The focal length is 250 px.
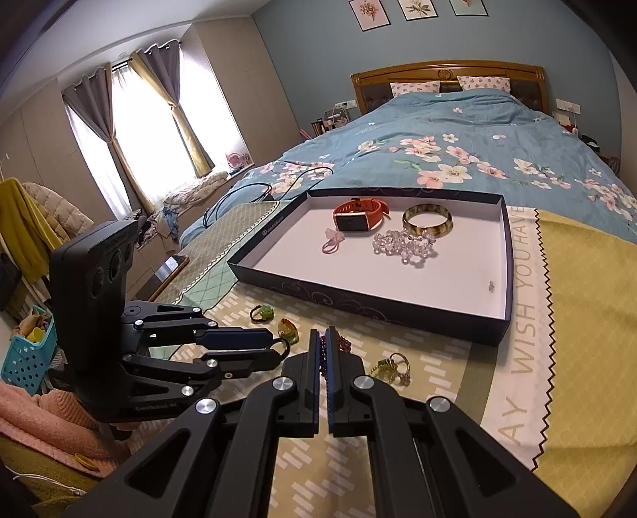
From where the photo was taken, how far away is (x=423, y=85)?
1.381m

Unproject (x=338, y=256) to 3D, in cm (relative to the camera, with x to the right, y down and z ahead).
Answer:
(2.1, -2.2, 27.7)

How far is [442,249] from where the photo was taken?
23.1cm

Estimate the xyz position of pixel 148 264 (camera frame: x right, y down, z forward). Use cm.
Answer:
(-144.3, -9.4, 169.9)

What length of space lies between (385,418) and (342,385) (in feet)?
0.073

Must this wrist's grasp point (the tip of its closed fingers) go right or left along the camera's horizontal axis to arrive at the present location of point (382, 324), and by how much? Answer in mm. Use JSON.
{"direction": "right", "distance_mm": 51}

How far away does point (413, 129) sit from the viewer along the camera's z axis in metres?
0.776

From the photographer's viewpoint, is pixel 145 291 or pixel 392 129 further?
pixel 392 129

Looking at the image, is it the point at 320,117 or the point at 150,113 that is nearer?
the point at 150,113

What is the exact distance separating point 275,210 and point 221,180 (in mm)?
2074

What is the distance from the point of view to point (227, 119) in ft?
6.647

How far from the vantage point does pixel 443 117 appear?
0.944 metres

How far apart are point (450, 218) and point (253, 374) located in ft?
0.867

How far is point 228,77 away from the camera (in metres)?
1.763

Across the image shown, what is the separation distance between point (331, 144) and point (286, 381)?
4.174ft

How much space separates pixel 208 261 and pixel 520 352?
1.396ft

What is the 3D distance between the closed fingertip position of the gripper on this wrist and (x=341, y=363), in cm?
3.7

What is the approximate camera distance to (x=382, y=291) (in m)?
0.218

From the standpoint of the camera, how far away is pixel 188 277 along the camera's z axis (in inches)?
14.39

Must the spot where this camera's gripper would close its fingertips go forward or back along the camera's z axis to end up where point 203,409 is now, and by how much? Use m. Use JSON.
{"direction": "back", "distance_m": 0.066}

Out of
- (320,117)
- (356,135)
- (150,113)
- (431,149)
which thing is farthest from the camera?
(320,117)

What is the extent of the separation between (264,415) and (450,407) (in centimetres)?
5.8

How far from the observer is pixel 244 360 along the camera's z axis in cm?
15.5

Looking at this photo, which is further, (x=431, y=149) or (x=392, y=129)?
(x=392, y=129)

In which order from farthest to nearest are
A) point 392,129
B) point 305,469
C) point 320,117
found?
point 320,117 → point 392,129 → point 305,469

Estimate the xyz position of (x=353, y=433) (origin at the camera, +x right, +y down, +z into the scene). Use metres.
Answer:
(0.011, 0.051, 0.068)

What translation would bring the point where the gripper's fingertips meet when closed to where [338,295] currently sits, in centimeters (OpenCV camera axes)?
(1.5, -2.0, 7.2)
